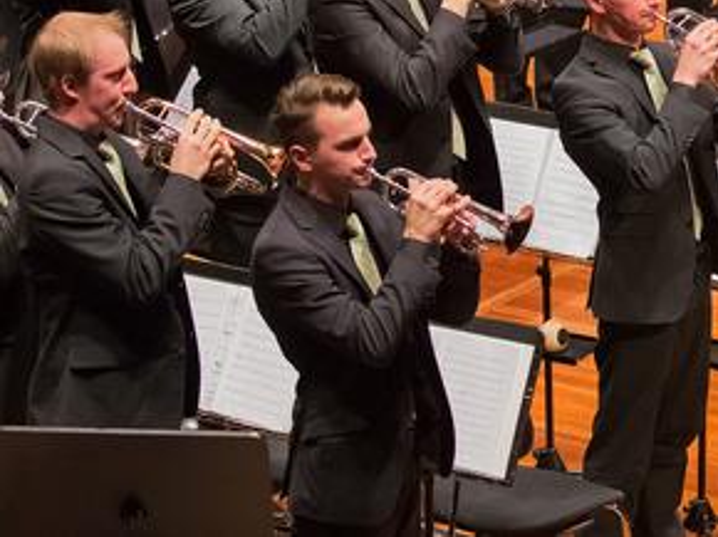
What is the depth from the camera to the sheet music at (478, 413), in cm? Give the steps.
Opposite edges: (484, 333), (484, 478)
Real size parallel to the image plane ≈ 25.4 cm
Size in the image = 478 - 333 = 145 px
Focal length ≈ 5900 px
Depth = focal length · real size / size in the image = 5900 · 25.4 / 145 = 1033.5 cm
